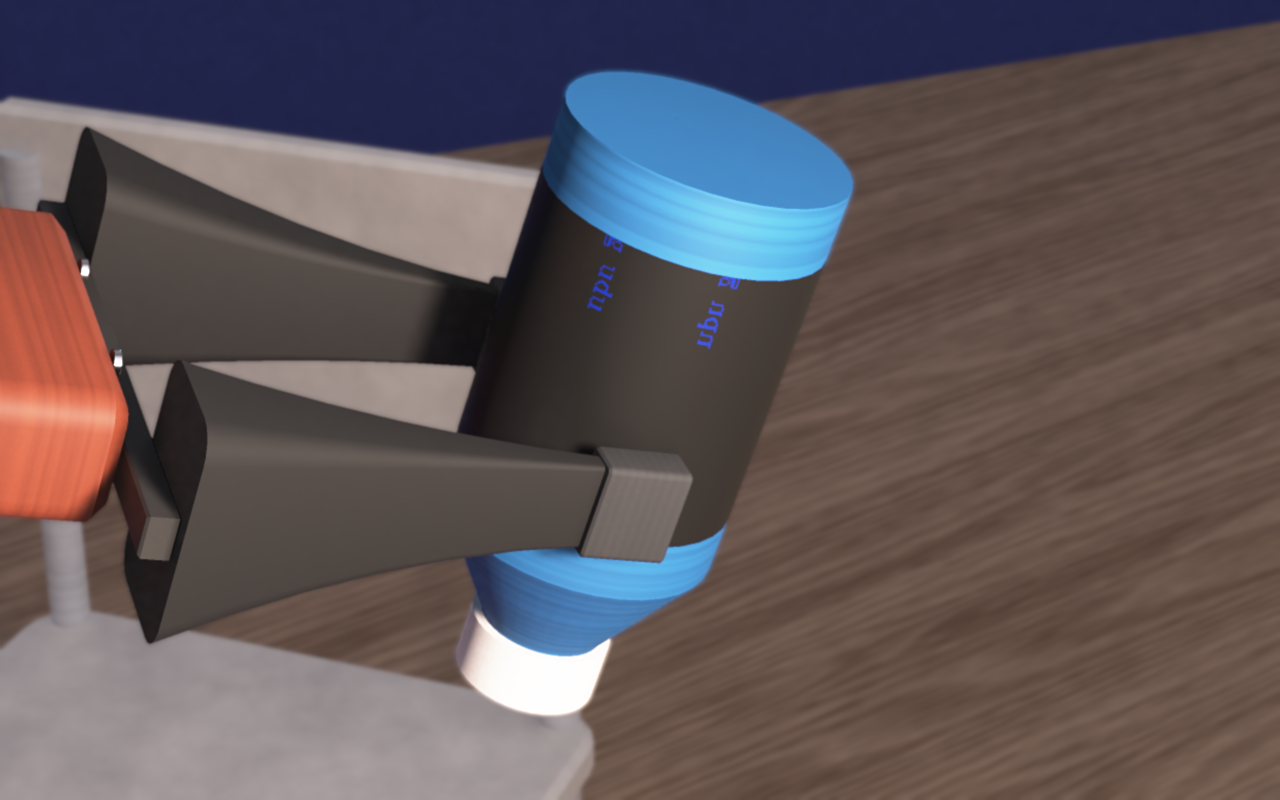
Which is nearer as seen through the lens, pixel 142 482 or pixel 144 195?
pixel 142 482

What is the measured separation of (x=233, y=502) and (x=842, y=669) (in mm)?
2309

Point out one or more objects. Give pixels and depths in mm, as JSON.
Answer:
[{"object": "bottle", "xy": [640, 346], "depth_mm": 492}]

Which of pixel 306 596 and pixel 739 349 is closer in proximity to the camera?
pixel 739 349

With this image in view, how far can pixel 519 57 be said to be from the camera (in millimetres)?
4028

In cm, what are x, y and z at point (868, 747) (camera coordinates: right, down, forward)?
(22.3, 34.0, 259.0)

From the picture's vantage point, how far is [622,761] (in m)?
2.567

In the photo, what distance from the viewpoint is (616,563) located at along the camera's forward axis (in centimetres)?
51.3

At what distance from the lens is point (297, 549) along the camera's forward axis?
0.457m

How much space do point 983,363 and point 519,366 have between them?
9.538 ft

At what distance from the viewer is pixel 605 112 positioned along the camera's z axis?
0.499 metres

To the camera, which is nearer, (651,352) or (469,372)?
(651,352)

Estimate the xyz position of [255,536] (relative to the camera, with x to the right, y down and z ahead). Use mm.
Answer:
(-65, 23, 448)

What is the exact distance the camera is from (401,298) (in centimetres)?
53.7

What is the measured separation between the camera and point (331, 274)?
1.733 ft

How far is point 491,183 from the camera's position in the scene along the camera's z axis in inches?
64.53

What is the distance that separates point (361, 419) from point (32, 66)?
337.5 centimetres

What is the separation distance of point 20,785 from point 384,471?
1.336 m
